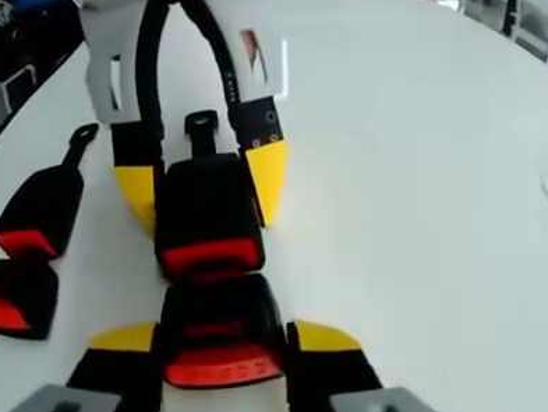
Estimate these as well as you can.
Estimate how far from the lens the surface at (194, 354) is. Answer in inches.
~4 inches
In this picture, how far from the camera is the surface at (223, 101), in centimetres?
~26 centimetres
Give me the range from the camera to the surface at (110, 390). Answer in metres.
~0.06 metres
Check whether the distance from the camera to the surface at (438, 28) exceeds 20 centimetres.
Yes
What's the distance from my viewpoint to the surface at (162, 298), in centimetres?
~14 centimetres
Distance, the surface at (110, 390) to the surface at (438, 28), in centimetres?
~75 centimetres
